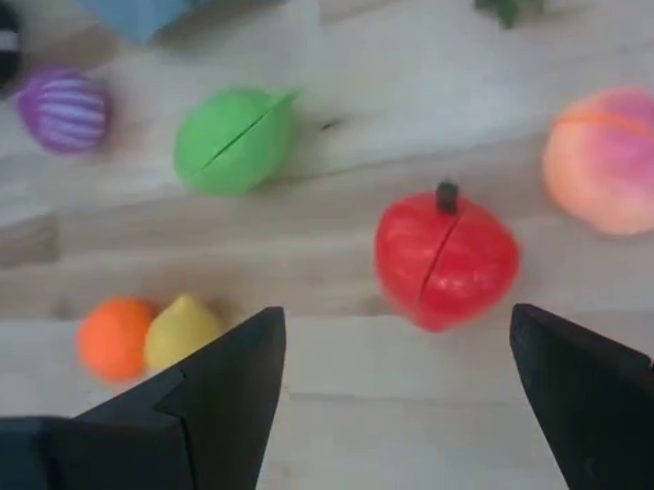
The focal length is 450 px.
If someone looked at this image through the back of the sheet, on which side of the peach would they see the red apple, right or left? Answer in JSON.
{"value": "right"}

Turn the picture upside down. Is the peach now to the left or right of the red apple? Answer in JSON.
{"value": "left"}

